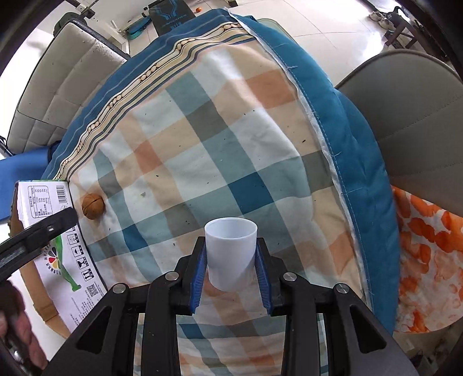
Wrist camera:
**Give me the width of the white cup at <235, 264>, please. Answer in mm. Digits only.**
29

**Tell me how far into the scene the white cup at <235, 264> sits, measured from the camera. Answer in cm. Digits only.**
10

